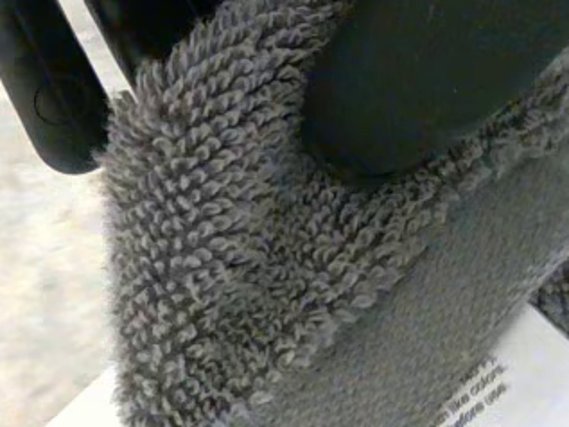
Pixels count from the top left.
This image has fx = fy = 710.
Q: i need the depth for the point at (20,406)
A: 66.5 cm
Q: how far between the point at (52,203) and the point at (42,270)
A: 6.3 cm
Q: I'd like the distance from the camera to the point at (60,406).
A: 68.0 cm
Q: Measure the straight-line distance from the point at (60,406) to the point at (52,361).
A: 4.4 cm
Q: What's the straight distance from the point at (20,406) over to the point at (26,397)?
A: 0.9 cm
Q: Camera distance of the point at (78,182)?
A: 66.8 cm
